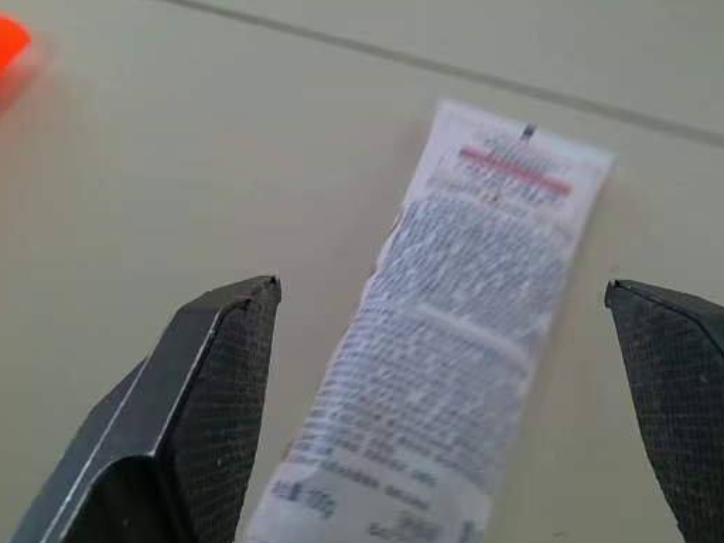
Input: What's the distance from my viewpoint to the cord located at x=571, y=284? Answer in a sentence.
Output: I don't see a cord.
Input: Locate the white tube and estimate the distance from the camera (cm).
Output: x=456, y=366, 13.5 cm
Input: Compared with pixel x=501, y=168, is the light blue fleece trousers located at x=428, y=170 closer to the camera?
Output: I can't tell, because I don't see any light blue fleece trousers.
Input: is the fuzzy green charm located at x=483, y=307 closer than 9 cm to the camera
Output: The camera can't see the fuzzy green charm from here.
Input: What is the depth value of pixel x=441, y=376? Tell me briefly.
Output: Roughly 13.3 cm from the viewpoint.
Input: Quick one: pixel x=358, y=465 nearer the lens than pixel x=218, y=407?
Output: Nope
